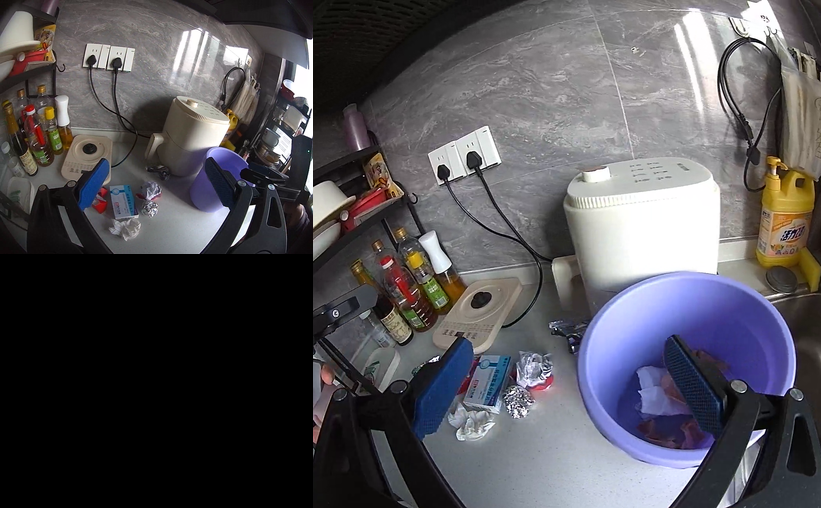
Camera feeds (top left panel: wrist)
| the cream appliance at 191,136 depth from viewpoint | 0.34 m |
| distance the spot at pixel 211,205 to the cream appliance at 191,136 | 0.22 m |
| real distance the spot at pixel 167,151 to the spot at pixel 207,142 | 0.15 m |
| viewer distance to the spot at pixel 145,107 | 0.49 m |
